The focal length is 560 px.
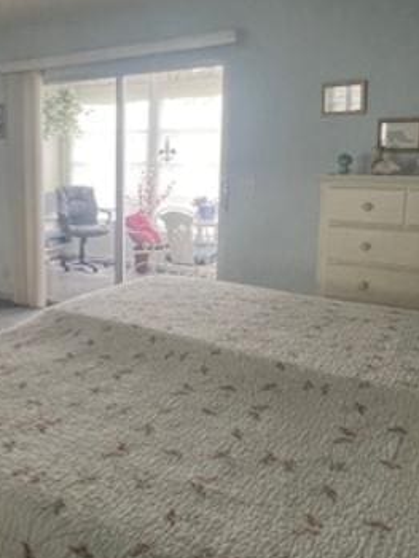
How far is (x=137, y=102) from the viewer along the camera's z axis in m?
5.78

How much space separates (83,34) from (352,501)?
396cm

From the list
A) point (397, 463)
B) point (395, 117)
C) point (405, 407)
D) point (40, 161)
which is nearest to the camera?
point (397, 463)

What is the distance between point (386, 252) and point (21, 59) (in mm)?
3166

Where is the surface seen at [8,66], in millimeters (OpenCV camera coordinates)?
(-1671, -1780, 4291)

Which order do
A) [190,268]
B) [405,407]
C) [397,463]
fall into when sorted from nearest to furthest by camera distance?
[397,463] < [405,407] < [190,268]

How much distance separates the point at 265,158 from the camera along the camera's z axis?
386cm

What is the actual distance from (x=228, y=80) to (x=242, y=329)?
88.0 inches

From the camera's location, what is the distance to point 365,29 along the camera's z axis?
347 centimetres

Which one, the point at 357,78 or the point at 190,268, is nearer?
the point at 357,78

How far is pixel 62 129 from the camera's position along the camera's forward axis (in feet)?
17.1

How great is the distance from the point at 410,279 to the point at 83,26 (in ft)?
9.62

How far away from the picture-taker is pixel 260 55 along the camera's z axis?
3.72 m

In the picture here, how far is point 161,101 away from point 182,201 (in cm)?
109

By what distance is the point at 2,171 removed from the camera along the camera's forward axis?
4.73m

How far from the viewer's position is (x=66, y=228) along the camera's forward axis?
218 inches

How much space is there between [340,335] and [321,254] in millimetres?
1212

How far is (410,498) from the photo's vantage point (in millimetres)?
1224

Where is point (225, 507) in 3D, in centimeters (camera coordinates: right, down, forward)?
(2, 43, 113)

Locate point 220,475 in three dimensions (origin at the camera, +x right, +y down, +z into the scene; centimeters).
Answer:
(1, 41, 124)

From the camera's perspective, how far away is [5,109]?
4534 millimetres

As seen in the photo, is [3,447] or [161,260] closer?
[3,447]

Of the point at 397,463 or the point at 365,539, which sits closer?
the point at 365,539
